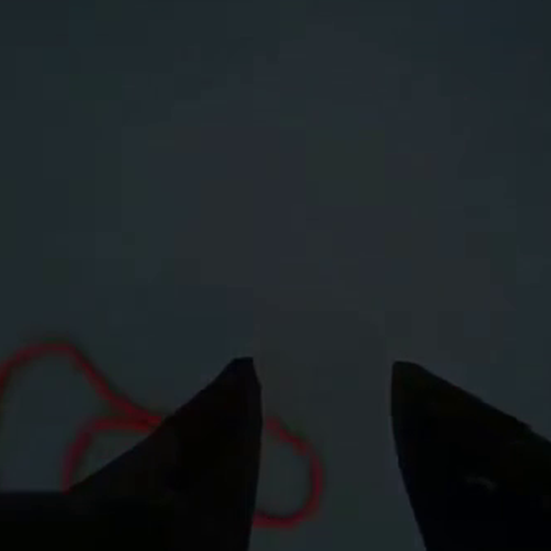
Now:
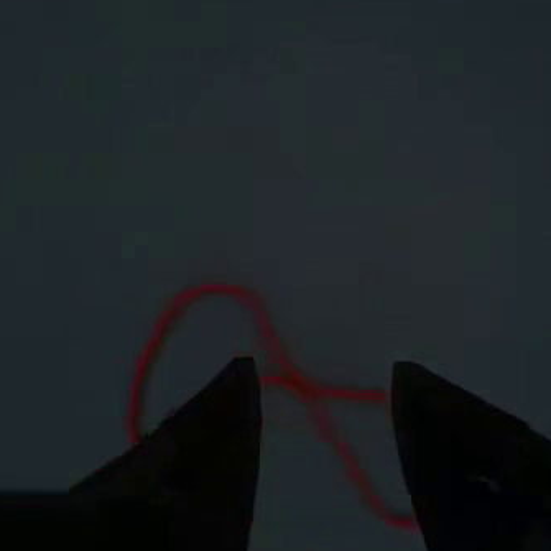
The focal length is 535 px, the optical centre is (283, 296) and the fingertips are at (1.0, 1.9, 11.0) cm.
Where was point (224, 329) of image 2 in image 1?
[64, 393]
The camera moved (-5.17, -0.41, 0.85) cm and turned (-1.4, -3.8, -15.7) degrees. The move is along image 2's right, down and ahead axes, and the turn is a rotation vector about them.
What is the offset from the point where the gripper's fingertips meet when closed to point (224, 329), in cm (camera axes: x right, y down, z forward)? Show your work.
Match in image 1: (64, 393)
Lens distortion: small
Corrected for the turn = (64, 393) rotated by (1.4, 3.8, 15.7) degrees = (89, 321)
Parallax in x = 89 − 224 = -135 px
Pixels from centre = 89 − 283 = -194 px
Depth = (focal length × move right − pixels from centre × move ahead) / parallax = (535 × (-5.17) − (-194) × 0.85) / (-135) = (-2765.95 − (-164.9)) / (-135) = -2601.05 / (-135) = 19.3 cm
Right of the camera = (x − centre x) × depth / focal length = (224 − 283) × 19.3 / 535 = -2.1 cm
Down from the camera = (y − centre y) × depth / focal length = (329 − 296) × 19.3 / 535 = 1.2 cm
From the fingertips = (right, down, depth) − fingertips = (-2.1, 1.2, 19.3) − (1.0, 1.9, 11.0) = (-3.1, -0.7, 8.3) cm
Would the fingertips close on that exact spot? no
